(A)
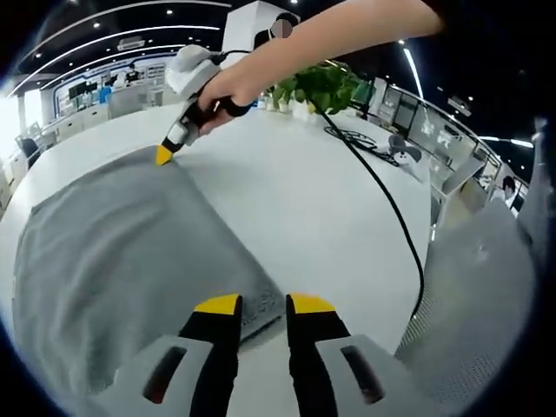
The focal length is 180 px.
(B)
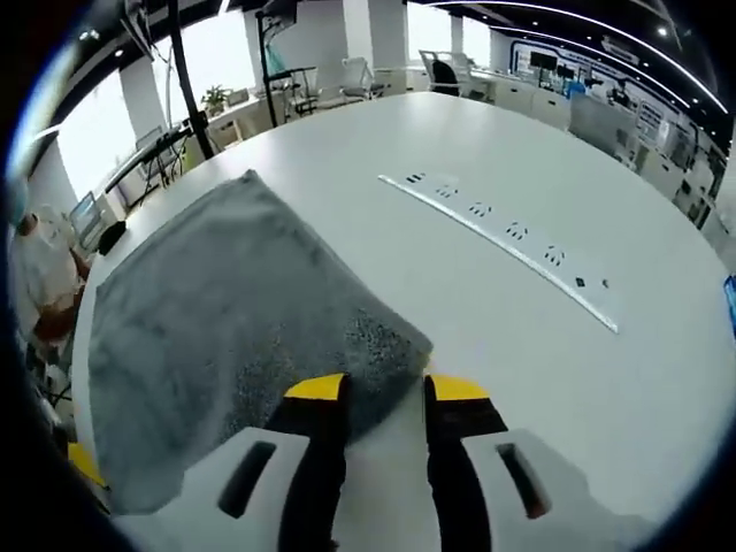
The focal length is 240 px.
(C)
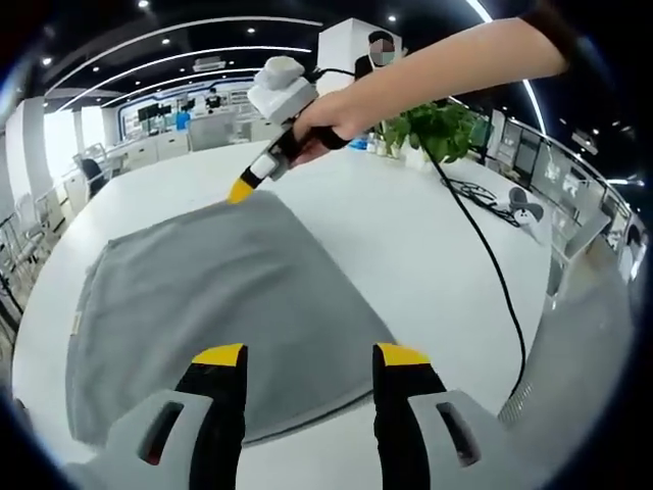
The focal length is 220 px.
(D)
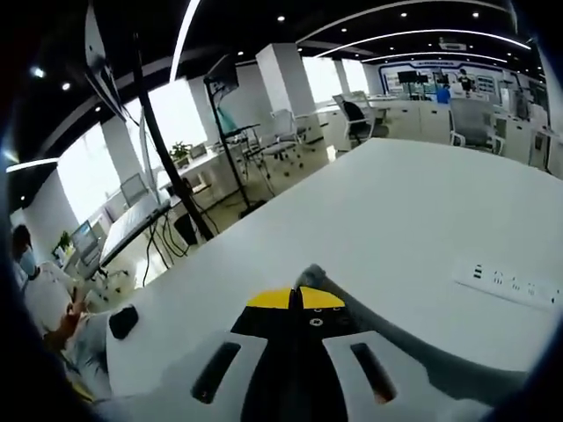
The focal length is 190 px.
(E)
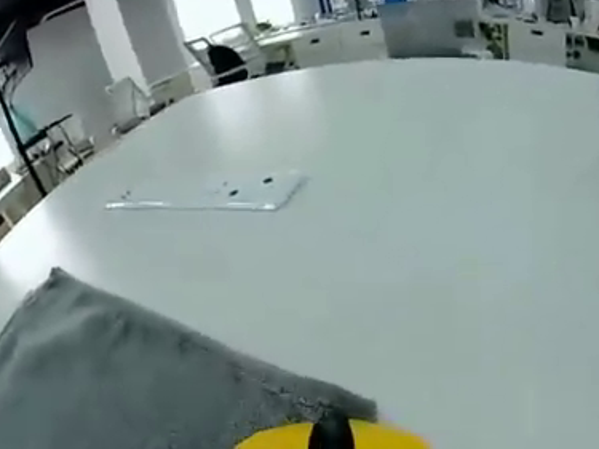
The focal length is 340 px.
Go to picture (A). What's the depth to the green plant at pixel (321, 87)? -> 21.3 inches
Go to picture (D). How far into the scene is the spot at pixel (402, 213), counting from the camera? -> 12.1 inches
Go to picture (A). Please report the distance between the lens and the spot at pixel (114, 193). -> 8.0 inches
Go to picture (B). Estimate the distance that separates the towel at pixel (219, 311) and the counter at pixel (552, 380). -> 9.4 inches
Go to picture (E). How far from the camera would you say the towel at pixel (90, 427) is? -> 5.5 inches
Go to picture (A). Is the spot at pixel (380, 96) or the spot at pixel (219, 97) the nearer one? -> the spot at pixel (219, 97)
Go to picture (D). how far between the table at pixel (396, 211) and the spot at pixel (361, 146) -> 18.4 inches
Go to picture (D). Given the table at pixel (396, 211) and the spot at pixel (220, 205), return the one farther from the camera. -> the spot at pixel (220, 205)
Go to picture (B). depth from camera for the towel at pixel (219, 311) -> 6.2 inches
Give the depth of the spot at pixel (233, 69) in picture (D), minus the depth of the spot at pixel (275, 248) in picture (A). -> 37.4 inches
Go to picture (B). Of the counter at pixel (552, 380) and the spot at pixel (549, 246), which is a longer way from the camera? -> the spot at pixel (549, 246)
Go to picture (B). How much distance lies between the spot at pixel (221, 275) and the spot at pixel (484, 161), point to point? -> 13.5 inches
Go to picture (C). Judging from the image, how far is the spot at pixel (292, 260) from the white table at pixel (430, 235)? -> 9.4 inches
